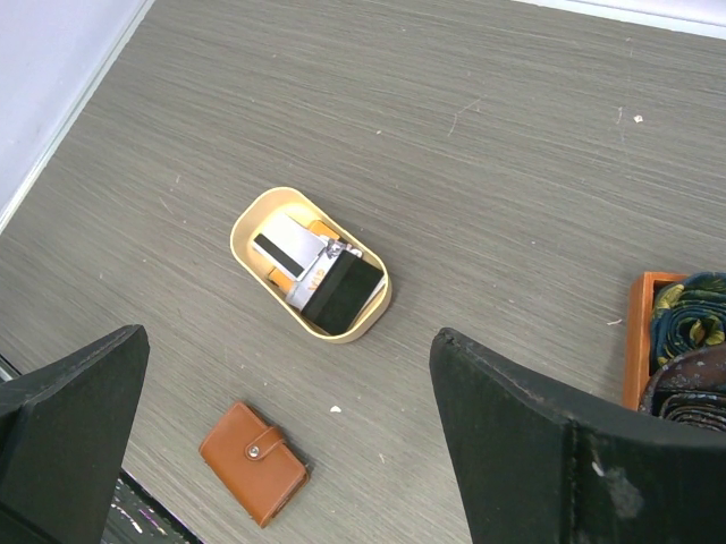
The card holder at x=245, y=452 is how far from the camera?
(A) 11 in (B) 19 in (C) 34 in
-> B
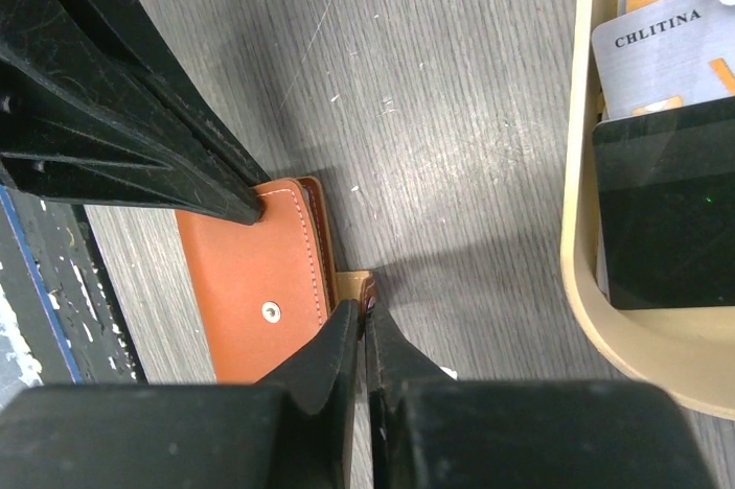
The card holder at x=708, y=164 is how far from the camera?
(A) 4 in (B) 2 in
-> A
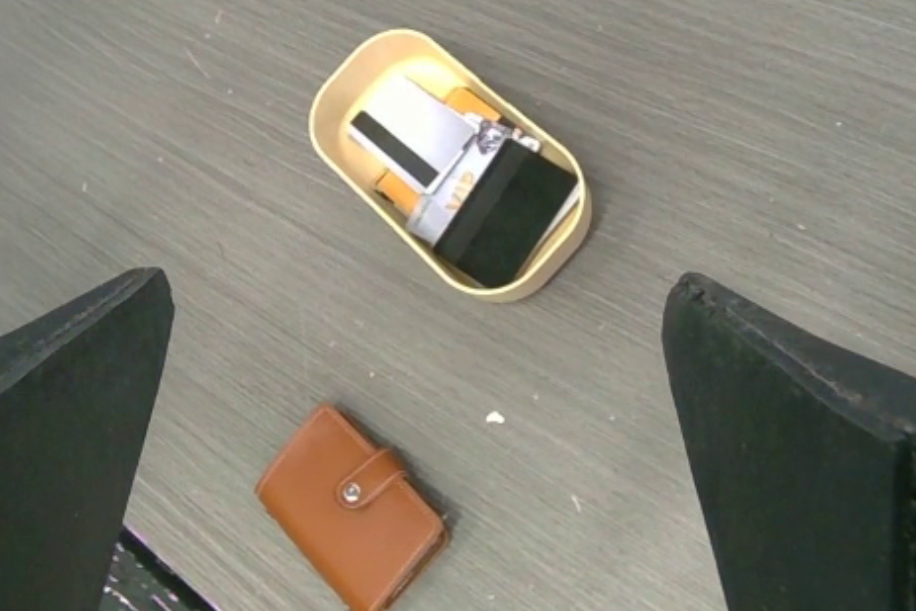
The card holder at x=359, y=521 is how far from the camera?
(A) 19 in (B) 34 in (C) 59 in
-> A
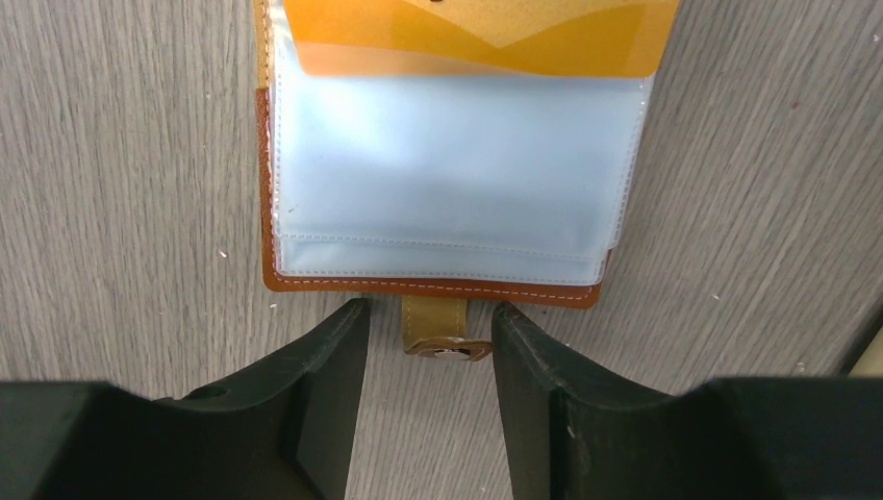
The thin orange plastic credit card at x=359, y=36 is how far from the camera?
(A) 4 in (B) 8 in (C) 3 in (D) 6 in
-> A
